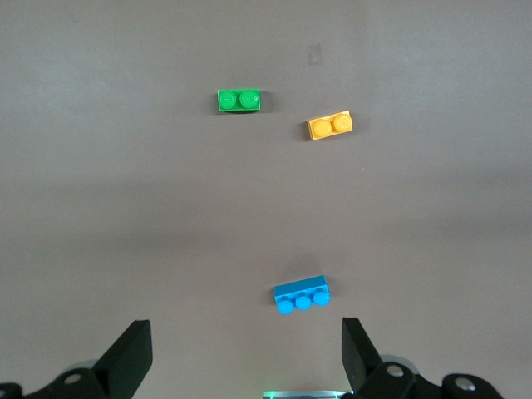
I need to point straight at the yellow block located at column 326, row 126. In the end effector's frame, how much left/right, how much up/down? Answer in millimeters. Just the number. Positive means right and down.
97, -148
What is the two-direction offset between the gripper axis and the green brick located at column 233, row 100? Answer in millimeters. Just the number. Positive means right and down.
-41, -185
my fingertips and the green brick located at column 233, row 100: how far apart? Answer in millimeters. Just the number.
375
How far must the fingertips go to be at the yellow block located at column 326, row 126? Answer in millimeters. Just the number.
379
